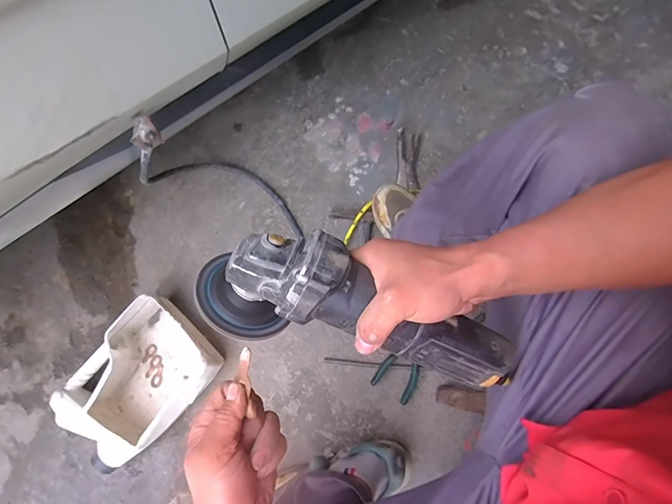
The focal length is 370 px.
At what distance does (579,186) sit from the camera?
32.5 centimetres

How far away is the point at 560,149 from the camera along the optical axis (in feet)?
1.073

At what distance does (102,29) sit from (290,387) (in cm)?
90.0

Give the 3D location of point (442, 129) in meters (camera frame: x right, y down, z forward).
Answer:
(0.244, -0.279, 0.885)

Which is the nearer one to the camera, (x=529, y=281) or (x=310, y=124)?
(x=529, y=281)

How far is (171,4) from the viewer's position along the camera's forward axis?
2.908ft

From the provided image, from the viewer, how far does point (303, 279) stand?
0.281m

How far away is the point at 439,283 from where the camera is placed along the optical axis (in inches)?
10.98

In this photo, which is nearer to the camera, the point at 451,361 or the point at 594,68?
the point at 451,361

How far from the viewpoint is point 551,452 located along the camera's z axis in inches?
11.12

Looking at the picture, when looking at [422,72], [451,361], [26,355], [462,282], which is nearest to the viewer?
[462,282]

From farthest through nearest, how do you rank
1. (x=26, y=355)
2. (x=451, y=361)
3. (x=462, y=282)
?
1. (x=26, y=355)
2. (x=451, y=361)
3. (x=462, y=282)

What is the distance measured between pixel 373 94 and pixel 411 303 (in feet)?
2.422

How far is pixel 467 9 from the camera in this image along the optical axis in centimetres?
93.5

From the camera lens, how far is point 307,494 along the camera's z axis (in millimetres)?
524

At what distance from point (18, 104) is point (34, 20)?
0.571ft

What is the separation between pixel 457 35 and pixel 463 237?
25.13 inches

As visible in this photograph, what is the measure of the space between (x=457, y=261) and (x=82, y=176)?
0.892 metres

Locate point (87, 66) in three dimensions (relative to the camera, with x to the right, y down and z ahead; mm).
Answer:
(-578, -427, 873)

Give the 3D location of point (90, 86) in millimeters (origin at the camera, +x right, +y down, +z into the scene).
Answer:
(-577, -386, 878)

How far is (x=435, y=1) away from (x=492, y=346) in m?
0.935

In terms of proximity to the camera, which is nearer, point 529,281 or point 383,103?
point 529,281

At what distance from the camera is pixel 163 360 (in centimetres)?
74.7
